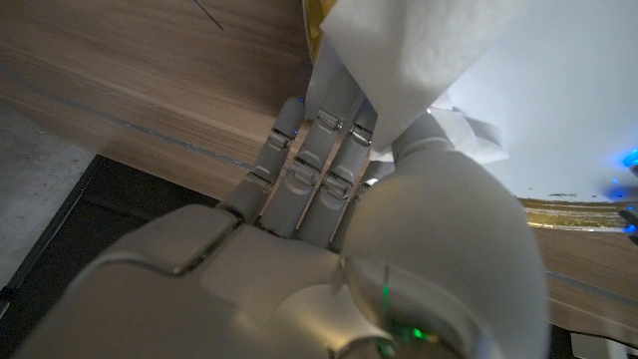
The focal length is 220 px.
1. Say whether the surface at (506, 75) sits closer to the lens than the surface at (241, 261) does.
no
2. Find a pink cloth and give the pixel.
I can't find the pink cloth in this picture.
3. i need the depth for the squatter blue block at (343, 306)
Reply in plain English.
No squatter blue block in view, so I can't say.
